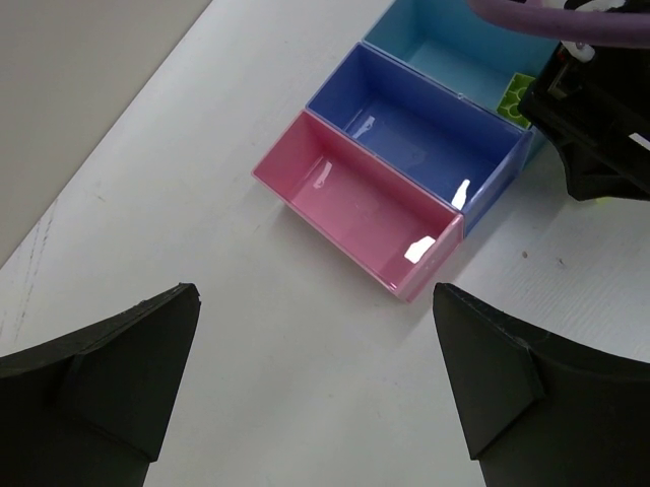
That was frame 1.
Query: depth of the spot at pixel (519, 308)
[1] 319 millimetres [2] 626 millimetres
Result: 1
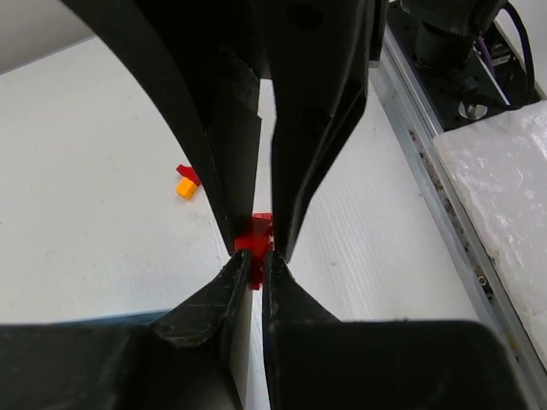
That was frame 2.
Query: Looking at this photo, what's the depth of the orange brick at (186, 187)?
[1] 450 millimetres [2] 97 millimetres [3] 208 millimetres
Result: 1
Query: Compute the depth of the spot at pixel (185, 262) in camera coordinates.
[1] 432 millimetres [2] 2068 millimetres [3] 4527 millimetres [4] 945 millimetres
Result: 1
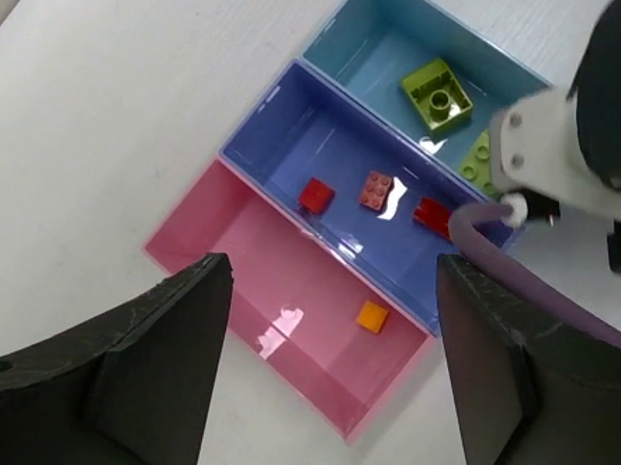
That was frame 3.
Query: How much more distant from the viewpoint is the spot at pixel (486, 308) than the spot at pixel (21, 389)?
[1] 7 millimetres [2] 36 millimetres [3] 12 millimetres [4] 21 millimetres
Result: 2
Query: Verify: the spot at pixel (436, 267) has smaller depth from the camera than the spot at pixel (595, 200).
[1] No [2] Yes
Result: 1
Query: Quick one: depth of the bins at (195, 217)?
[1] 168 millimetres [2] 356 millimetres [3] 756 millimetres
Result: 2
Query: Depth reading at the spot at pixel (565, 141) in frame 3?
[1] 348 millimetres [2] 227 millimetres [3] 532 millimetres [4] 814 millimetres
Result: 2
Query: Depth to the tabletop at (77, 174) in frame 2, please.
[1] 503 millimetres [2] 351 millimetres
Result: 1
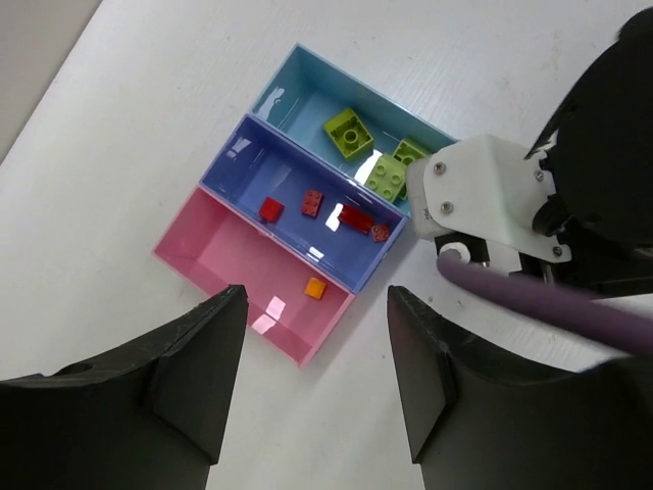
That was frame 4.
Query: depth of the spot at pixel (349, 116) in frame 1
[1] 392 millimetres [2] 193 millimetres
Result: 1
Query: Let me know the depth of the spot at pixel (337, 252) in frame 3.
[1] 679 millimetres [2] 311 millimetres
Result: 2
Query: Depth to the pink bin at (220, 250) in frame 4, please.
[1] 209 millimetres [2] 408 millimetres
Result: 2
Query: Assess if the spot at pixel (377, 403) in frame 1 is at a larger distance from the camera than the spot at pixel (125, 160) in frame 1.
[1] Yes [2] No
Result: 2
